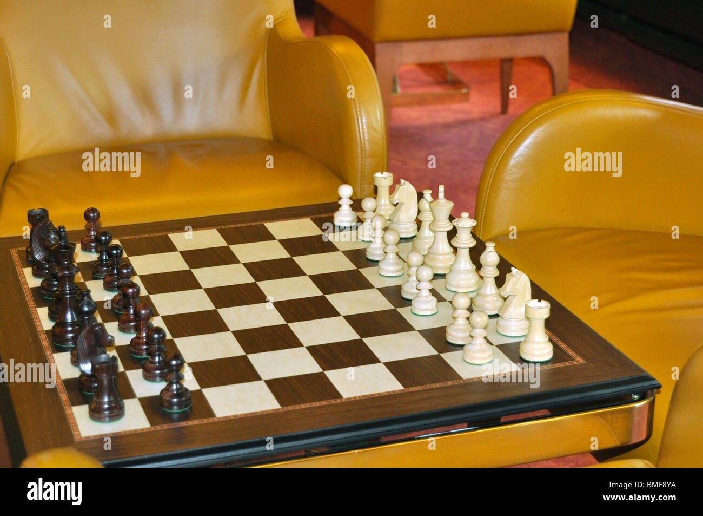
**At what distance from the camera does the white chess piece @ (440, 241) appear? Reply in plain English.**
It's roughly 1.5 metres from the lens.

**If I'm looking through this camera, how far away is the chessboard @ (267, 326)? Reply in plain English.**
It's roughly 1.4 metres from the lens.

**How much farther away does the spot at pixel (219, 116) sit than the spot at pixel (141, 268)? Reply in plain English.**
0.6 metres more distance.

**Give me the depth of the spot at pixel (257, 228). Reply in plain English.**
1.6 metres from the camera.

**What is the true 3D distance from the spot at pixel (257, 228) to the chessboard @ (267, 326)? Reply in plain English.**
Best guess: 0.3 metres.

